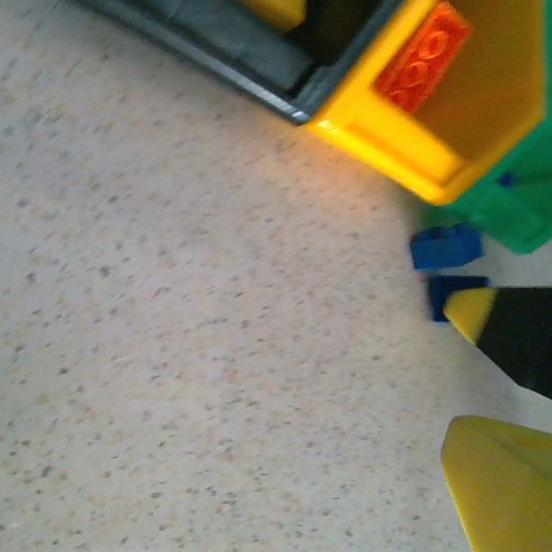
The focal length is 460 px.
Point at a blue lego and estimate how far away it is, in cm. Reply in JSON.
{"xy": [439, 247], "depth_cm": 28.2}
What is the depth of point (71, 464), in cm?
16.5
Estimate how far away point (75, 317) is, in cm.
16.9
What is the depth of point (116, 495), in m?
0.17
